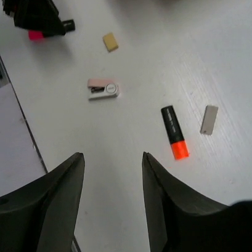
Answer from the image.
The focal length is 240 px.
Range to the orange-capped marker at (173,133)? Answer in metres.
0.467 metres

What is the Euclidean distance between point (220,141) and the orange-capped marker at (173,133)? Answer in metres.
0.091 metres

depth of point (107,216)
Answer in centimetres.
49.0 centimetres

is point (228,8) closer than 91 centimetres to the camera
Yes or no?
yes

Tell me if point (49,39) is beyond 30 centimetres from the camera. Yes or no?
yes

